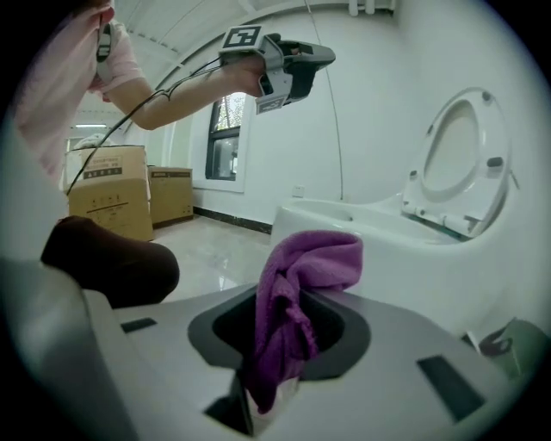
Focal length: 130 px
What distance is the point at (332, 257) from the camera at? I need it in cm. No need to be exact.
10 cm or so.
Estimate the distance between the camera and the point at (207, 220). I need it in cm. No need to be exact.
Around 133 cm.
Give me the depth of the point at (273, 152). I need it in cm. No need to be exact.
Estimated at 102 cm.
If I'm looking through this camera, how far away is the point at (225, 260)? I need it in cm. No need to be exact.
The depth is 70 cm.
The point at (244, 222) closer than 60 cm to the lens? (yes/no)
no
From the camera's point of view, is the point at (349, 237) more than 4 cm away? (yes/no)
yes
Find the real distance, not the image one, between the point at (244, 222) and the point at (207, 220). I need it in cm. No need to be exact.
Close to 47 cm.
